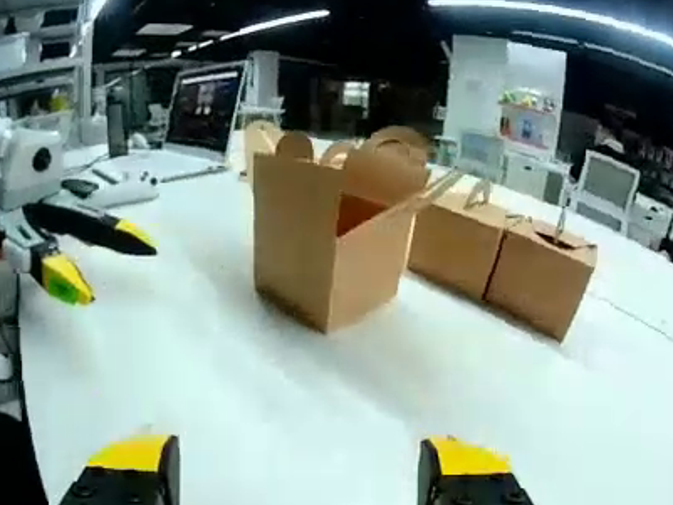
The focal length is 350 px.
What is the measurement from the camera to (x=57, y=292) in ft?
0.631

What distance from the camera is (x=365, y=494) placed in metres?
0.150

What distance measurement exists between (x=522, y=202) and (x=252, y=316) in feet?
2.684

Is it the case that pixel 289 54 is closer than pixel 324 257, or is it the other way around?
pixel 324 257

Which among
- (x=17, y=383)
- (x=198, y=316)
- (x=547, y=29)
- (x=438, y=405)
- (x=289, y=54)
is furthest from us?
(x=289, y=54)

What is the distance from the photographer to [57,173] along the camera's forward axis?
245 mm

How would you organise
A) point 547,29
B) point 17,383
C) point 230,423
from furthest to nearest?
point 547,29 → point 17,383 → point 230,423

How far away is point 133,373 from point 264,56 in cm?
589.8

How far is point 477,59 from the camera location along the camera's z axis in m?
4.330

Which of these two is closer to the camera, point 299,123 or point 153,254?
point 153,254

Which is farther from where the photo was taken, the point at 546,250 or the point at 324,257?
the point at 546,250

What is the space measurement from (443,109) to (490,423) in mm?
5473

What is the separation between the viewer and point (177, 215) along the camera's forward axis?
482 millimetres

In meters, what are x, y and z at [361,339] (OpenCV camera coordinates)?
(0.020, 0.067, 0.270)

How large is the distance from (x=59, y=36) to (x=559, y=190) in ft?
15.921

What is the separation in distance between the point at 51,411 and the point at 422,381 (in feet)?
0.827

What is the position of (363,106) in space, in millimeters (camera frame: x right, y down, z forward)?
(448, -2240, 5120)

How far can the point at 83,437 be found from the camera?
0.144m

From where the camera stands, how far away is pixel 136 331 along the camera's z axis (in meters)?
0.239

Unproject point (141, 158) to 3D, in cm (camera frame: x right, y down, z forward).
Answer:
(-53.0, -27.0, 85.2)

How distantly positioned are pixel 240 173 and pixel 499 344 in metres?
0.594

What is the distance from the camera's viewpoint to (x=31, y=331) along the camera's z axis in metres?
0.209

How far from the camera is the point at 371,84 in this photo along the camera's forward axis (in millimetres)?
4968
